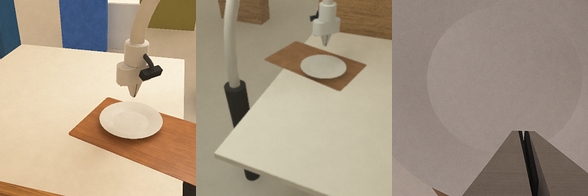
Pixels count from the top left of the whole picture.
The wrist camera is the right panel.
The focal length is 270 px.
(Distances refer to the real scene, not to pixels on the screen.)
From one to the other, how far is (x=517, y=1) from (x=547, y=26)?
28 millimetres

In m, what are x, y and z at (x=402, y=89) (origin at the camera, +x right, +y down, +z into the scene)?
(-0.068, -0.007, 0.211)

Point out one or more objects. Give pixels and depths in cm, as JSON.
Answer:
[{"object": "plate", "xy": [502, 77], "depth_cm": 21.2}]

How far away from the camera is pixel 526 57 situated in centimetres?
20.5

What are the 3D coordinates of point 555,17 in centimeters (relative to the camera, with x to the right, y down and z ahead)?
(4.7, -5.8, 19.3)

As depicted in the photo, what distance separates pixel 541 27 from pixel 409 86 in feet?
0.364

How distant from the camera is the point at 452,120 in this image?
0.744 feet

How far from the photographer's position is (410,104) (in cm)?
21.7

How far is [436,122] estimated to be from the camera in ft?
0.744

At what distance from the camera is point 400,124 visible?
0.720 feet

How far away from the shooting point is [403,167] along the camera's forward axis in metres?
0.253

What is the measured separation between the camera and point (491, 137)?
0.758 feet

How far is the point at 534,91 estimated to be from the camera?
0.704ft
